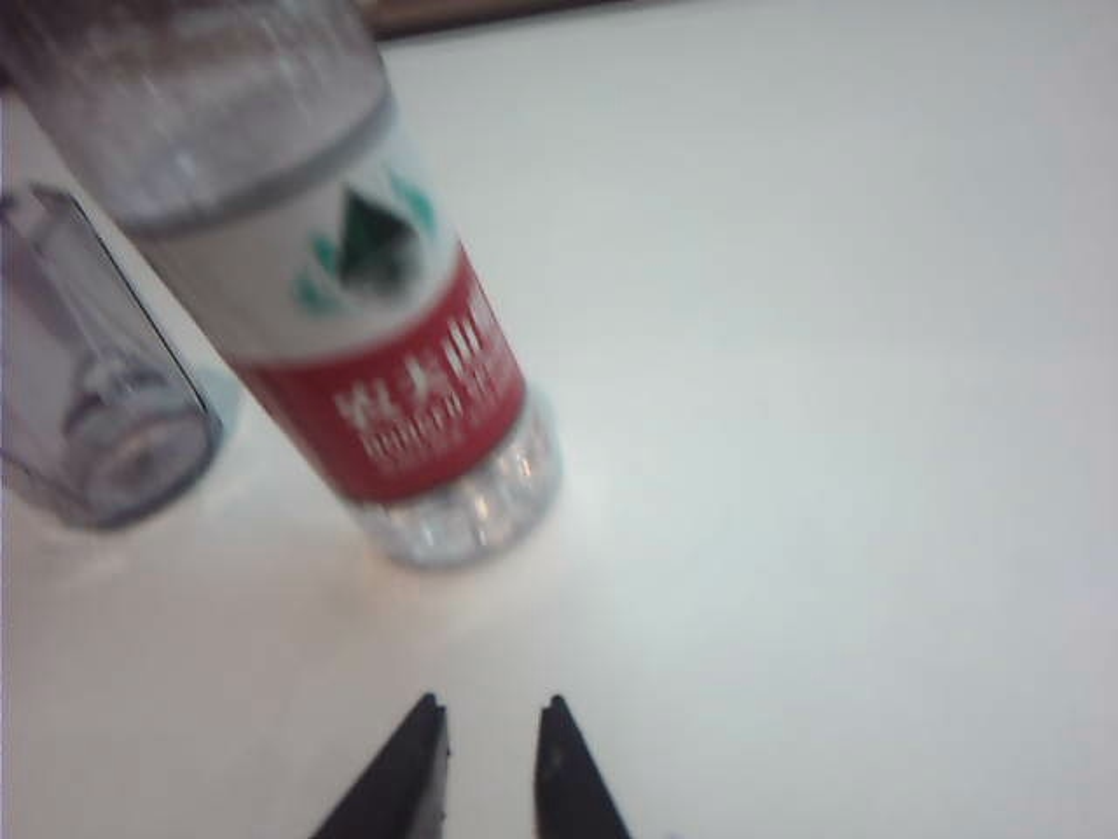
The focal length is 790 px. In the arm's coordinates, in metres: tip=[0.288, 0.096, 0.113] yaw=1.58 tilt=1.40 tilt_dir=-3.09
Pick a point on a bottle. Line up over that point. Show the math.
Bottle: pixel (231, 130)
Going straight down, the gripper lands: below the image
Error right in the image ≈ -0.041 m
Error up in the image ≈ 0.088 m
Image right, in the arm's axes = (cos(yaw), sin(yaw)) = (cos(1.58), sin(1.58)) = (-0.009, 1.000)
Image up, in the arm's axes = (-sin(yaw), cos(yaw)) = (-1.000, -0.009)
Move = error right * image right + error up * image up = -0.041 * (-0.009, 1.000) + 0.088 * (-1.000, -0.009) = (-0.088, -0.042) m
Target = tip + move = (0.288, 0.096) + (-0.088, -0.042) = (0.200, 0.054) m
Length of the move = sqrt((-0.088)^2 + (-0.042)^2) = 0.098 m
Lined up before moving (within 0.02 m)? 0.098 >= 0.02, so no
